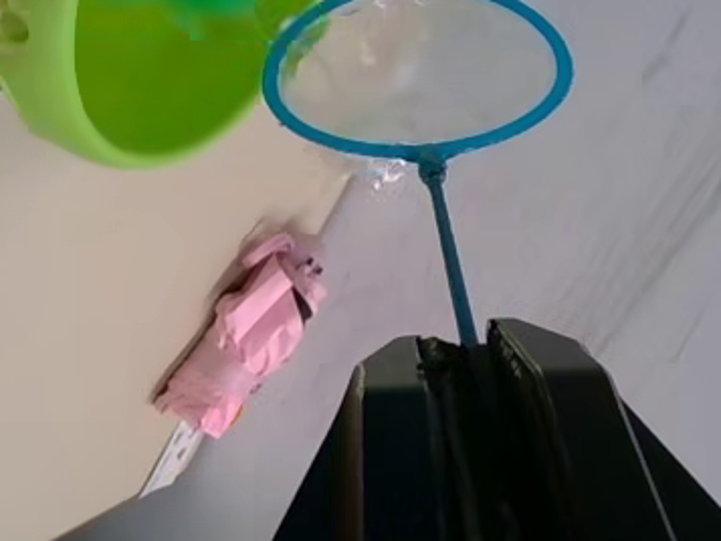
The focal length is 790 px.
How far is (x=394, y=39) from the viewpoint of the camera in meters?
0.209

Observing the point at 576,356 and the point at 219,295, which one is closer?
the point at 576,356

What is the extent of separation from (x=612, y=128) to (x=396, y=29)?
0.501m

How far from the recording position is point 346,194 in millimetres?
725

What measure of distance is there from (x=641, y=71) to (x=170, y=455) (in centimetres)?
53.9

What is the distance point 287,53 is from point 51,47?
0.185 ft

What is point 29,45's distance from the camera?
0.191 metres

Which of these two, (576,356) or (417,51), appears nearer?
(576,356)

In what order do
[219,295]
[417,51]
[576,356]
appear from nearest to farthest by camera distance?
1. [576,356]
2. [417,51]
3. [219,295]

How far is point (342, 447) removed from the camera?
0.068 meters

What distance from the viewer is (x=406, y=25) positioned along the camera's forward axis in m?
0.213

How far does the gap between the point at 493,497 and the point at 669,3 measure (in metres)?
0.673

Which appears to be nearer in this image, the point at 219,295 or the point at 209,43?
the point at 209,43

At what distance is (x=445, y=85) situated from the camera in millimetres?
202

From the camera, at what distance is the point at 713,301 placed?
63.7 centimetres

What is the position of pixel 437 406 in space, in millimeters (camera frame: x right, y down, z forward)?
(7, 13, 75)

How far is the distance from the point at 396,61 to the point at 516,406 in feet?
0.486

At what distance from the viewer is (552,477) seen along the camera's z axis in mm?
63

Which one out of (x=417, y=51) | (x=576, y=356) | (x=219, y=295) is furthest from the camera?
(x=219, y=295)

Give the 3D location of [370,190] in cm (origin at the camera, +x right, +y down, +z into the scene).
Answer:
(0.9, -7.0, 71.7)

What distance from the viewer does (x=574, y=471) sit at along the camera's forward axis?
63mm

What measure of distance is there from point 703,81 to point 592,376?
64.8 centimetres

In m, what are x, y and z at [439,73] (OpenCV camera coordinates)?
(0.020, -0.050, 0.204)
